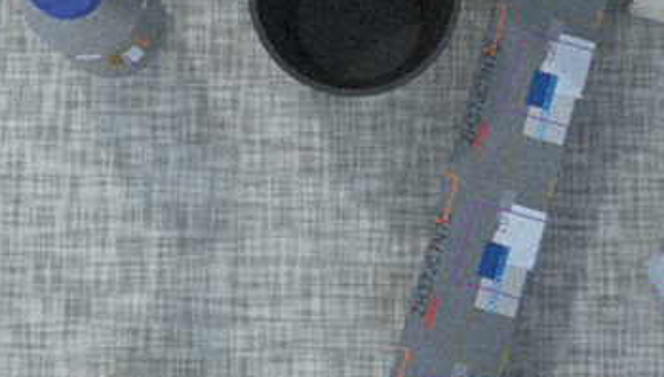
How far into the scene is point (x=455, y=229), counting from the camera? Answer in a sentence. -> Point (x=455, y=229) sits about 82.9 centimeters away.
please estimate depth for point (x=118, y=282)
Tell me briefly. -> Maybe 87.0 centimeters.
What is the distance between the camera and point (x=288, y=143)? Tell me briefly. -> About 87.1 centimeters.
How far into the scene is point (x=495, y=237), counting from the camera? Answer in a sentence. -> It's 82.8 centimeters away.
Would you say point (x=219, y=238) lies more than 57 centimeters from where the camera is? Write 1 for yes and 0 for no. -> 1
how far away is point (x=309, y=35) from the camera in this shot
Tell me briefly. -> About 87.0 centimeters from the camera.
